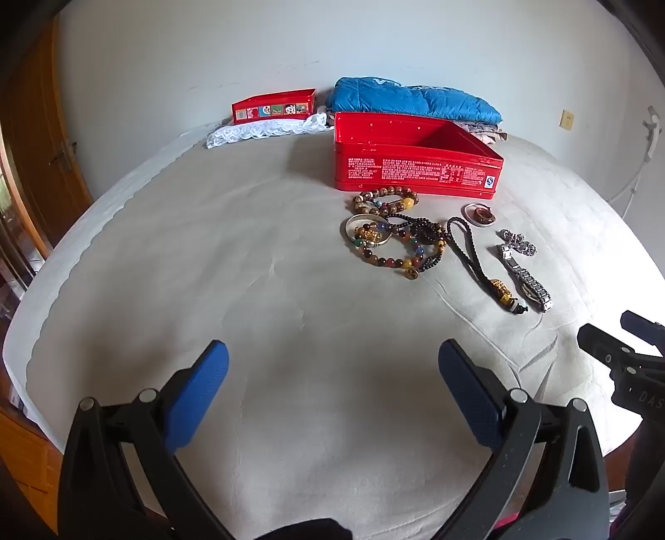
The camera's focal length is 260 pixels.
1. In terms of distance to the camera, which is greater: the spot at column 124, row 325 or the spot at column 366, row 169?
spot at column 366, row 169
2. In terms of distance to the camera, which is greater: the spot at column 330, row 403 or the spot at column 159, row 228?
spot at column 159, row 228
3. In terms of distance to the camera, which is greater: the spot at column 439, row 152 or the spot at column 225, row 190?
spot at column 225, row 190
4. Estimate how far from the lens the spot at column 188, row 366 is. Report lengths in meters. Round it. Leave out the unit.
0.16
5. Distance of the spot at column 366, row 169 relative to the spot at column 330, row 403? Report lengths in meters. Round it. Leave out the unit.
0.27
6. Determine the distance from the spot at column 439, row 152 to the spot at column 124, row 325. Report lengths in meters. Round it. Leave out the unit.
0.41
